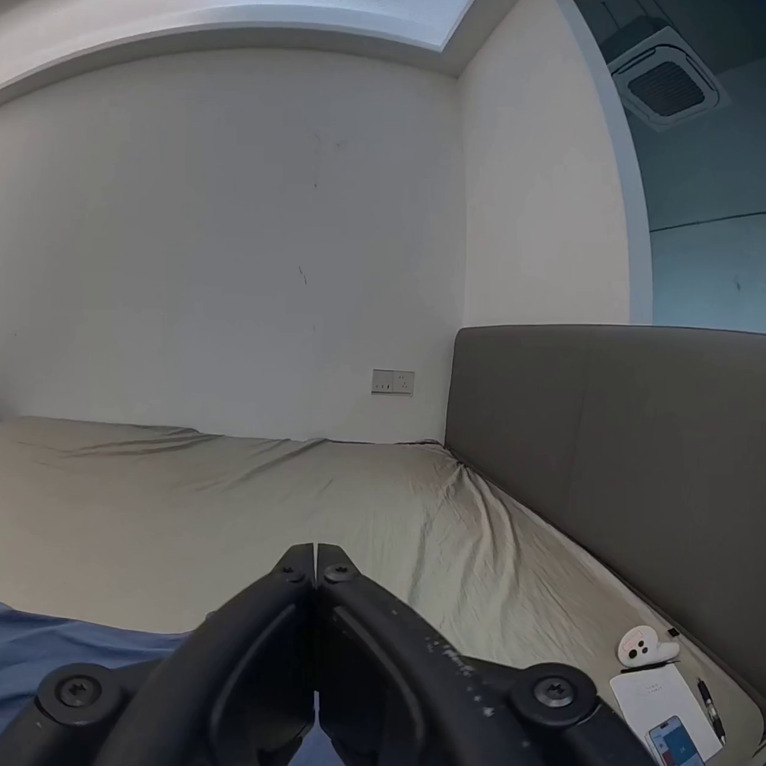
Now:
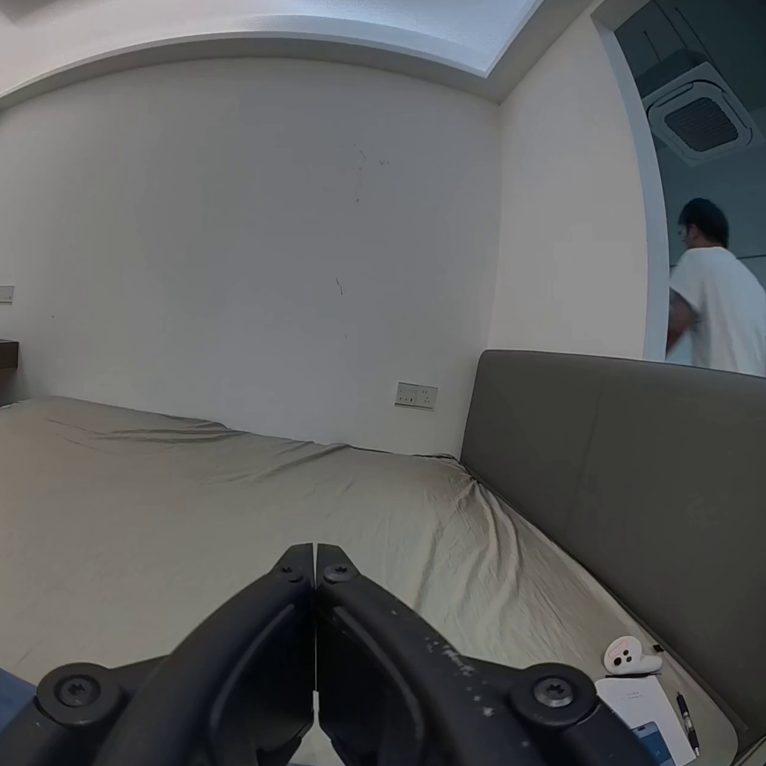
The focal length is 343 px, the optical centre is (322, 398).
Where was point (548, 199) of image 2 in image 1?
[514, 167]
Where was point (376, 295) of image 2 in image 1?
[342, 281]
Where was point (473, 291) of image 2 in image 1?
[443, 268]
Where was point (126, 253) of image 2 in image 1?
[82, 261]
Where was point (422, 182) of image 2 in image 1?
[382, 160]
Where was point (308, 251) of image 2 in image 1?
[267, 241]
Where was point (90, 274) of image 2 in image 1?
[48, 287]
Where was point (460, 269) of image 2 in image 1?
[428, 247]
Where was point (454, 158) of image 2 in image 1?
[414, 134]
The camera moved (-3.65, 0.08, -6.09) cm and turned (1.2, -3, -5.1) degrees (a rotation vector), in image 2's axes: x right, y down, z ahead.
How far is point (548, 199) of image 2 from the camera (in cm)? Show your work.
In image 1: (514, 167)
Lens distortion: too large to triangulate
Depth ≈ 94.2 cm
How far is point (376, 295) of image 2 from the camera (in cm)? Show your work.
In image 1: (342, 281)
Lens distortion: small
Without the rotation = (342, 281) rotated by (-1.2, 3, 5.1) degrees = (370, 291)
Parallax in x = 370 - 376 = -6 px, too small to triangulate
Depth ≈ 135.4 cm
